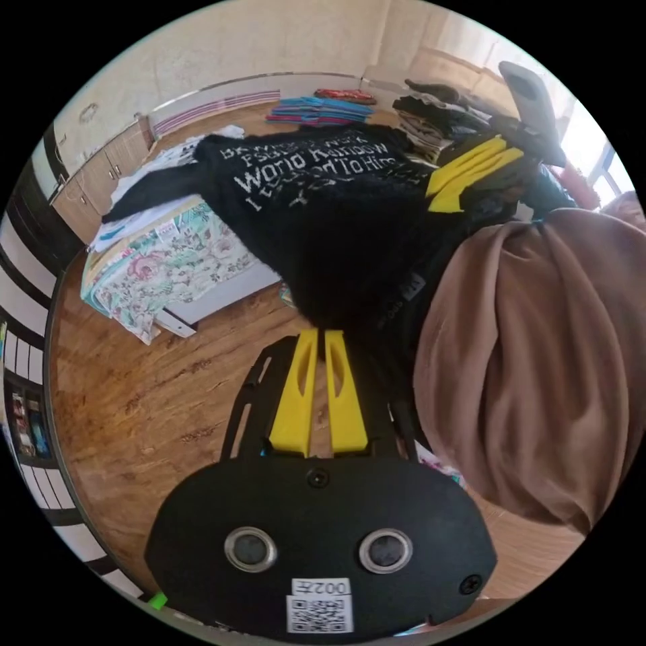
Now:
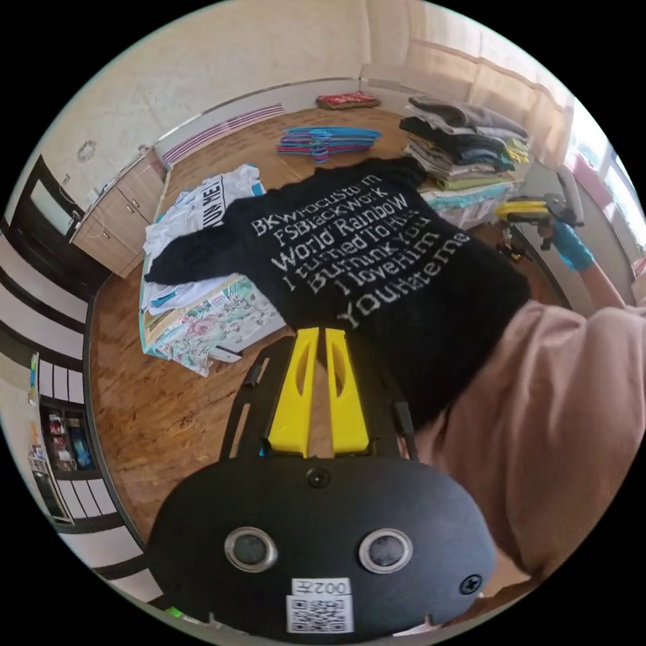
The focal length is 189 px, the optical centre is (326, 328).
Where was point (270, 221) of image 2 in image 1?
[239, 149]
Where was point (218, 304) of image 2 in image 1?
[166, 236]
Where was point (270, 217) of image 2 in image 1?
[240, 147]
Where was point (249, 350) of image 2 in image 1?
[206, 323]
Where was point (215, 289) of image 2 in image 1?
[166, 216]
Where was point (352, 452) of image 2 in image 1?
on the gripper
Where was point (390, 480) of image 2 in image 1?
on the gripper
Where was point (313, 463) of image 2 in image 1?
on the gripper
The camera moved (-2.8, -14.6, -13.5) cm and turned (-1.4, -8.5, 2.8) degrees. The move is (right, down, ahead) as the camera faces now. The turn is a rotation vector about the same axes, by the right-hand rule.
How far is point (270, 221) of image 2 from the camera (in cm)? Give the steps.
In image 1: (239, 149)
Lens distortion: too large to triangulate
Depth ≈ 47.7 cm
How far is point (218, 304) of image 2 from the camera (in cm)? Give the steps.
In image 1: (166, 236)
Lens distortion: too large to triangulate
Depth ≈ 52.1 cm
